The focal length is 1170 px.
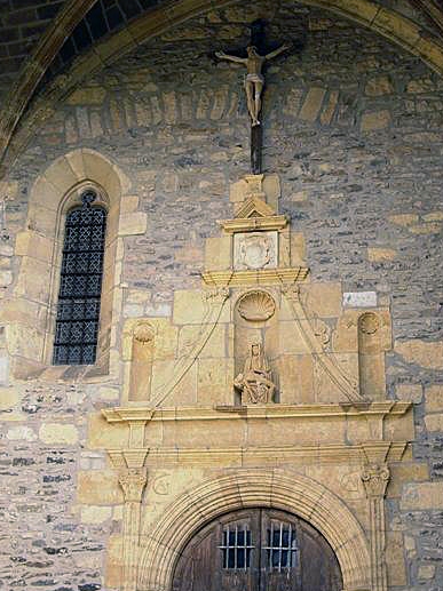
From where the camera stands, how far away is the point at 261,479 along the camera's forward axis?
8.59 meters

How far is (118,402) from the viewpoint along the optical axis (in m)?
8.99

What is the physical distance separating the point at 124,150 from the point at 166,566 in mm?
3559

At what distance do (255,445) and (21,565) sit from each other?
190 centimetres

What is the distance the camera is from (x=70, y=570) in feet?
27.9

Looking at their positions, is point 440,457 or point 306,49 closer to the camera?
point 440,457

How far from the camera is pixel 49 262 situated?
388 inches

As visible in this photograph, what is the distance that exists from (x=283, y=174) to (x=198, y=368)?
181 centimetres

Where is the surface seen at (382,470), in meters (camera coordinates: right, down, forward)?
(1.15, 1.25, 8.37)

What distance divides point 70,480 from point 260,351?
1.72 m

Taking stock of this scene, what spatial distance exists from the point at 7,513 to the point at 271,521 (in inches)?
76.8

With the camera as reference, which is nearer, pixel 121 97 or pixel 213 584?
pixel 213 584

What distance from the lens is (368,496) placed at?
835 cm

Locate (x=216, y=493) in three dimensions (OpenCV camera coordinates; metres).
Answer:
(-0.03, 1.45, 8.62)

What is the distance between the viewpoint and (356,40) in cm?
999

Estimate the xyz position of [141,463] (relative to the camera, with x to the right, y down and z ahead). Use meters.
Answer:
(-0.59, 1.24, 8.70)

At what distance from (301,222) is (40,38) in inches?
112

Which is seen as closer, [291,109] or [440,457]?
[440,457]

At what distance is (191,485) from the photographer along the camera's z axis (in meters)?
8.67

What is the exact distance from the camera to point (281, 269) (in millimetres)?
9228

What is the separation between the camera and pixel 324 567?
840 centimetres
